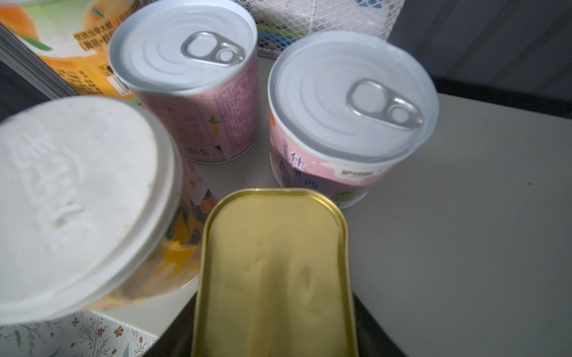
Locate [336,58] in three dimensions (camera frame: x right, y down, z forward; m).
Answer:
(0.030, -0.054, 0.099)

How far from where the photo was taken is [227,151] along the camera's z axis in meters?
0.134

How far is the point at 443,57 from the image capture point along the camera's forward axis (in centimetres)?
27.0

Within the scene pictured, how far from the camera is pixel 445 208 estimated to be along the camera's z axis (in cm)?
13.0

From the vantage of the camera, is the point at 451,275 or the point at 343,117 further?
the point at 451,275

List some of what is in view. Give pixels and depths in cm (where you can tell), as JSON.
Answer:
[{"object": "flat gold-topped tin", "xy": [275, 272]}, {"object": "white-lidded can", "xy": [77, 192], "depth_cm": 5.7}]

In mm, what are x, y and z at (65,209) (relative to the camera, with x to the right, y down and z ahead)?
(-58, 9, 55)

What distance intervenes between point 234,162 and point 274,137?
5.6 cm

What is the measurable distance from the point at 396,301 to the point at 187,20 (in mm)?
185

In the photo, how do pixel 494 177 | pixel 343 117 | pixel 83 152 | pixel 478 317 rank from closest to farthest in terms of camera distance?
pixel 83 152 → pixel 343 117 → pixel 478 317 → pixel 494 177

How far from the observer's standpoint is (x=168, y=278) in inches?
3.28

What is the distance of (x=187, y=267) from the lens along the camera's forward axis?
0.095 metres

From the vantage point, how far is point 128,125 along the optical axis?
0.067 metres

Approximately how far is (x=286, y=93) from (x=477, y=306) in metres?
0.147

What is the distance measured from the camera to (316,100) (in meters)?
0.089

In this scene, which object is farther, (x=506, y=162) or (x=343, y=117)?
(x=506, y=162)

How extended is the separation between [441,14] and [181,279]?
35.3 centimetres

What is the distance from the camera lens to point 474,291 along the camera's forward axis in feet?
0.366
